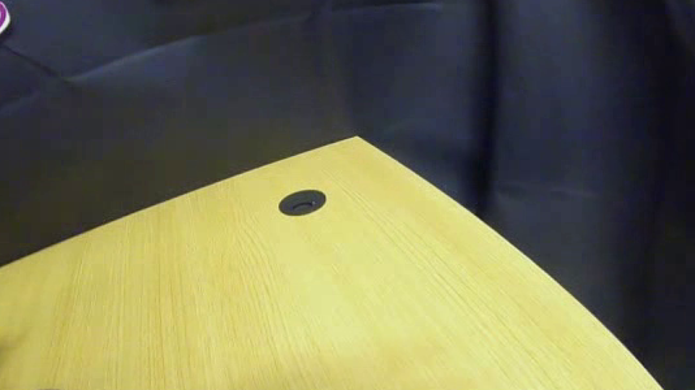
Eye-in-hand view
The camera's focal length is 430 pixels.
Along the camera's viewing axis, the table at (285,332) is 29.7 centimeters out.
Of pixel (190,329) and pixel (357,115), the lower depth value goes to pixel (190,329).
As for pixel (180,85) and pixel (324,138), the farther away is pixel (324,138).
The camera depth at pixel (519,385) is 22.6 centimeters.
The z-distance from the camera to pixel (432,4) is 53.3 centimeters.
Pixel (345,204) appears at a camera distance of 45.4 centimeters.
